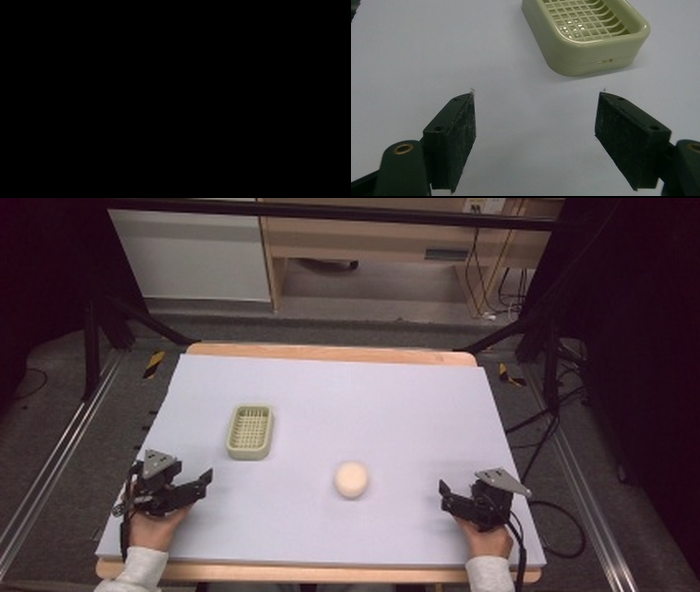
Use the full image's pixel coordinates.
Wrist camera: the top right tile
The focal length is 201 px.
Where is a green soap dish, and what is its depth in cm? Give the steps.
Pixel: (585, 26)
Endpoints: (531, 30), (649, 30)
Apparent size = 649 - 531 = 118 px
Real size ≈ 10.2 cm
Distance from the camera = focal length × real size / apparent size = 201 × 10.2 / 118 = 17.4 cm
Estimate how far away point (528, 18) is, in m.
0.212
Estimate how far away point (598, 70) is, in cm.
17.6
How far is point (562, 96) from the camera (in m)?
0.162
